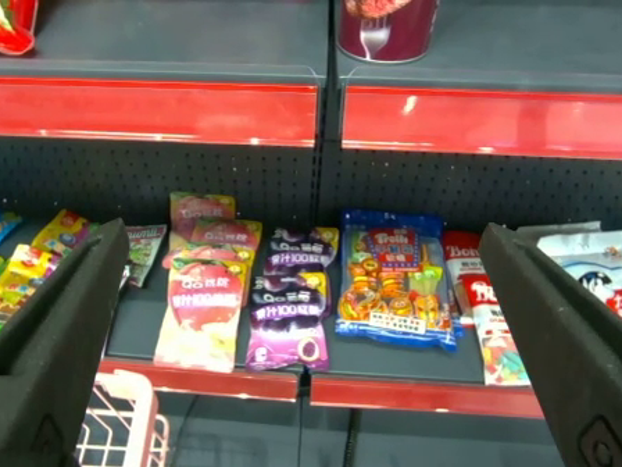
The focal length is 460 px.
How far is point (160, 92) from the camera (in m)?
0.352
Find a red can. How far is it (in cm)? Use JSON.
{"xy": [386, 27], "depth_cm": 32.8}
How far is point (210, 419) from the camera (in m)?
0.961
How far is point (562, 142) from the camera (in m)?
0.343
